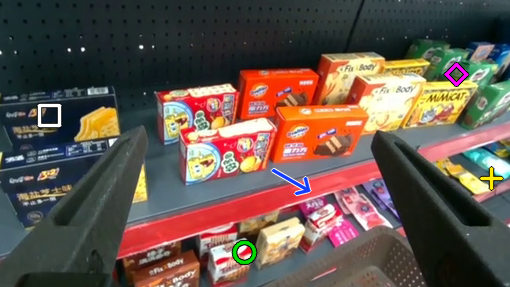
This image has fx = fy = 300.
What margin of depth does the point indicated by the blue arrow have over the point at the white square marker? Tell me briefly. By about 116 millimetres.
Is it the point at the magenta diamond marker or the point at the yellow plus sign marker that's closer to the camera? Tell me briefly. the point at the magenta diamond marker
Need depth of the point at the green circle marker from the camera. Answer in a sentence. It's roughly 720 millimetres from the lens.
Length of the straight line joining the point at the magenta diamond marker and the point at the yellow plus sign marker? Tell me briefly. Somewhere around 823 millimetres.
